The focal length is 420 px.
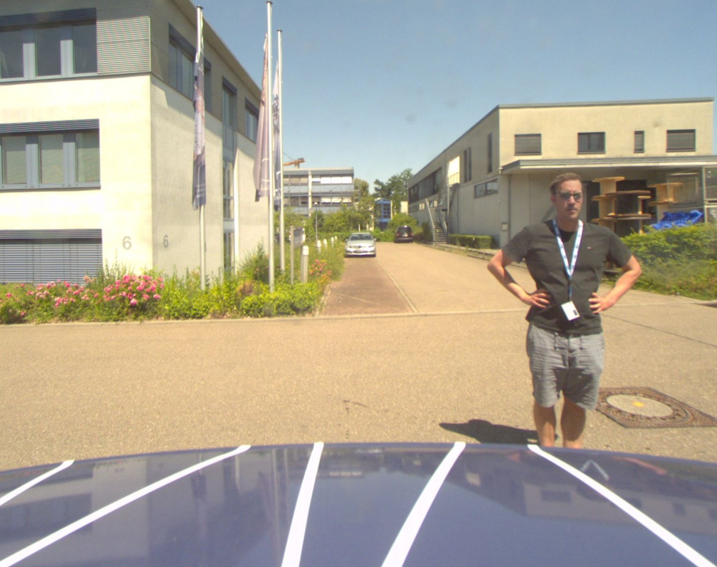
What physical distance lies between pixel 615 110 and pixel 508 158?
6942 millimetres

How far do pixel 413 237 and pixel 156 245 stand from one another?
114 feet

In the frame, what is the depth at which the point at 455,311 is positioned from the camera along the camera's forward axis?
8621 millimetres

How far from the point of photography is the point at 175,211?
12690 millimetres

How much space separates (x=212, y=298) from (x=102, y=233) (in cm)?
515

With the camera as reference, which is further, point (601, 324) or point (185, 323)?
point (185, 323)

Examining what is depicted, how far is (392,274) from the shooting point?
50.7 feet

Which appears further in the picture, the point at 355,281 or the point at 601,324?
the point at 355,281

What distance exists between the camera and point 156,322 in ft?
26.5

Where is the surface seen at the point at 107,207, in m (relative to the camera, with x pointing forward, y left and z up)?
(11.27, 7.28, 2.18)

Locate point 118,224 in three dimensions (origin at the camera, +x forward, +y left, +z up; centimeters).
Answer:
(1134, 695, 168)

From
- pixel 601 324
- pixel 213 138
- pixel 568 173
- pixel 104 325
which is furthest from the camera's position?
pixel 568 173

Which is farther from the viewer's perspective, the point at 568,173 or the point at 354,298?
the point at 568,173

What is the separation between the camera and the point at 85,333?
7633 millimetres

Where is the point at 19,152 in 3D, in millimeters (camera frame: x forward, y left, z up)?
(11431, 10374, 3957)

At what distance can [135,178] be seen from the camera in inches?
437

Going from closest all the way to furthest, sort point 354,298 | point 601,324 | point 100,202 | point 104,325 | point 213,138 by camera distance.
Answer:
point 601,324 → point 104,325 → point 354,298 → point 100,202 → point 213,138

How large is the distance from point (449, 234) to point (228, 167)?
22.1m

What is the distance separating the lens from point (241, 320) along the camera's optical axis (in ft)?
26.4

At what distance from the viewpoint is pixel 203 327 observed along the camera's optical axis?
25.8 feet

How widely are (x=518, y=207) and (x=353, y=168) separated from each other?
35.1 metres

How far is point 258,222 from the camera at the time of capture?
22.0 metres

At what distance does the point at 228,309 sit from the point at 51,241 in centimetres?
725
